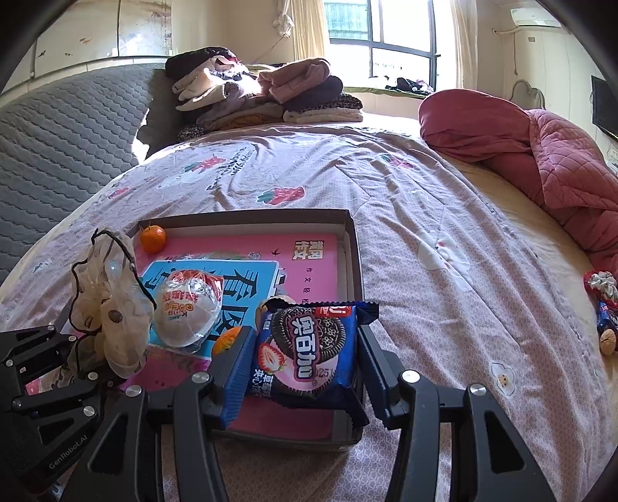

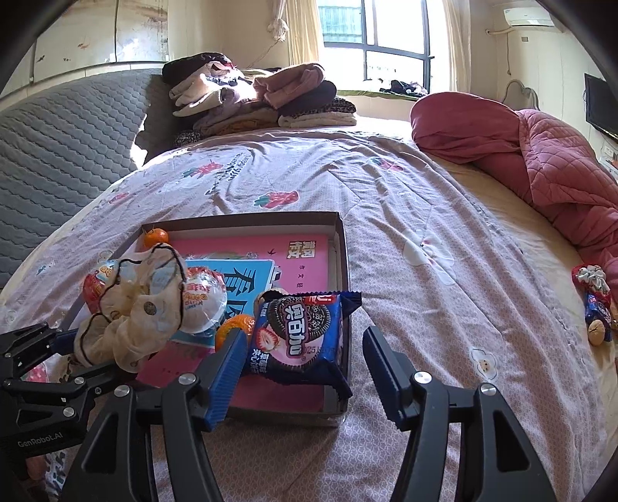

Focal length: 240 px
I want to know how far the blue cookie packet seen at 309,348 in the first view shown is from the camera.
approx. 10.9 cm
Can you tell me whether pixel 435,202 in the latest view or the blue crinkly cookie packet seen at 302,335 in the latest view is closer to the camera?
the blue crinkly cookie packet seen at 302,335 in the latest view
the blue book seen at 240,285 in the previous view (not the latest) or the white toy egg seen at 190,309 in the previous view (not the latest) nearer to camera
the white toy egg
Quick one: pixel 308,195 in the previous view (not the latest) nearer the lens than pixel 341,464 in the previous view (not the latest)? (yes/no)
no
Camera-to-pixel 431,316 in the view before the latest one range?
approx. 17.3 cm
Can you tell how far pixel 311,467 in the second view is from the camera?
approx. 10.7 cm
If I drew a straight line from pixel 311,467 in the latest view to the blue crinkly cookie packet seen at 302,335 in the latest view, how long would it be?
approx. 8.6 cm
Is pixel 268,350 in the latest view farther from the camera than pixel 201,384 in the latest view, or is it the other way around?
pixel 268,350 in the latest view
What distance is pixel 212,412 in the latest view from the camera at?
approx. 6.4 cm
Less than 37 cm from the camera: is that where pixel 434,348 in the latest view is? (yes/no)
yes
